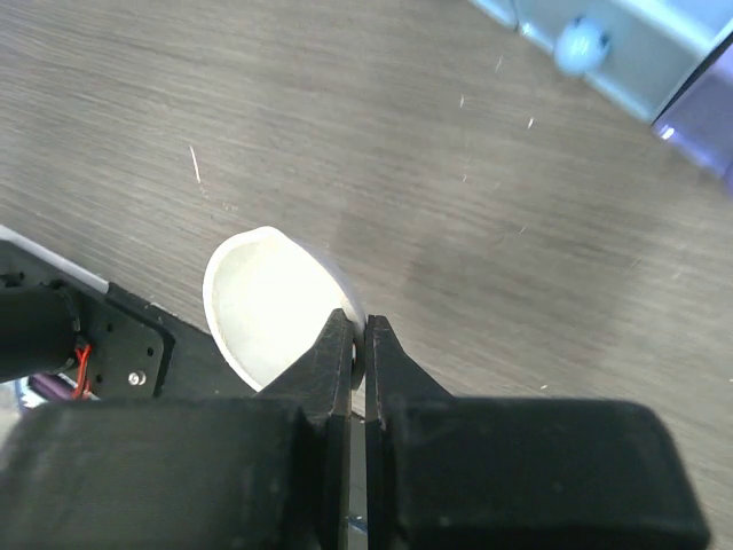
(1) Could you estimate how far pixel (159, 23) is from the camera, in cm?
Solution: 28.8
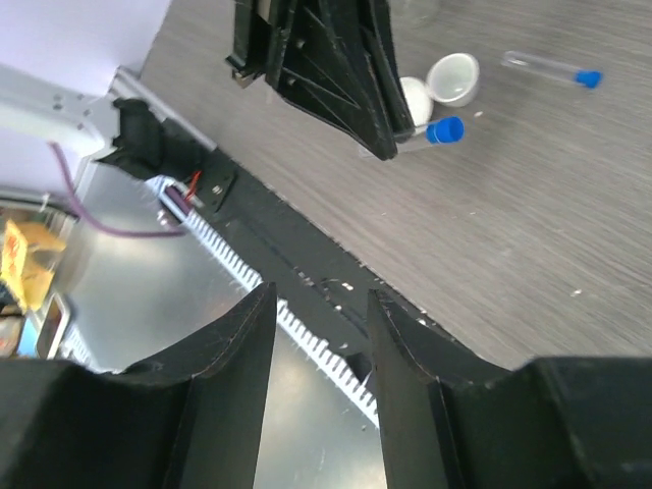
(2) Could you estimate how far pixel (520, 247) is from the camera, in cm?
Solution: 35.7
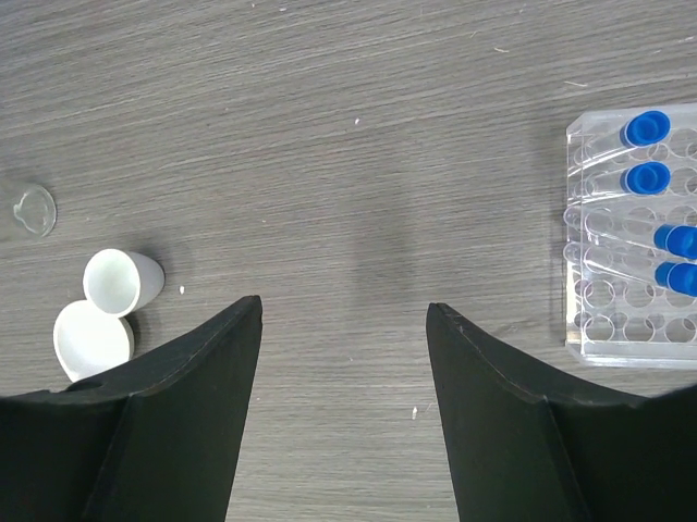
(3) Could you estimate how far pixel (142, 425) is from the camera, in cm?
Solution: 6.5
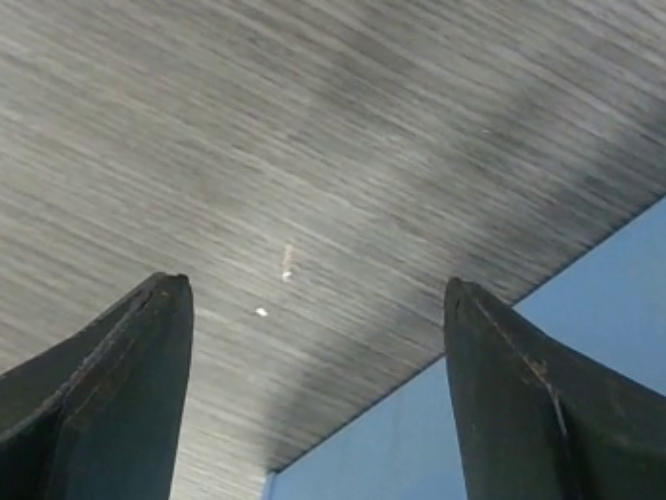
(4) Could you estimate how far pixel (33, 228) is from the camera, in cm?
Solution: 20.4
